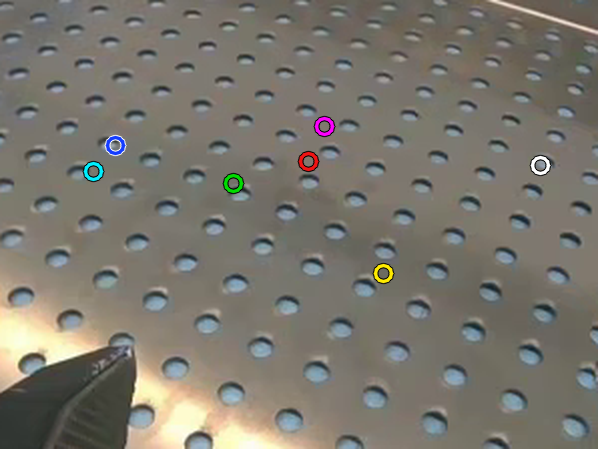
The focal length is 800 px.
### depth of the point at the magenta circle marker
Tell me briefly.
273 mm.

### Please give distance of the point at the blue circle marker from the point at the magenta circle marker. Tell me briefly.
Estimated: 70 mm.

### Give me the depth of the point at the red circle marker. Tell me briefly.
Close to 261 mm.

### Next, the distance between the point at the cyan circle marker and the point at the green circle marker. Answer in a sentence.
I get 44 mm.

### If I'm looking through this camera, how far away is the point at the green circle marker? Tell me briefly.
Maybe 250 mm.

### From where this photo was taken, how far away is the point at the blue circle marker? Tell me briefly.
260 mm from the camera.

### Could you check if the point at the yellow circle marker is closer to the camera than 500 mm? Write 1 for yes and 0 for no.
1

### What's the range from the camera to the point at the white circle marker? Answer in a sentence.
The point at the white circle marker sits about 274 mm away.

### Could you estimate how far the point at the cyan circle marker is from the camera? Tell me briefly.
Depth: 247 mm.

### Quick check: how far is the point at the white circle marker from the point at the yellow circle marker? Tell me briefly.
Best guess: 80 mm.

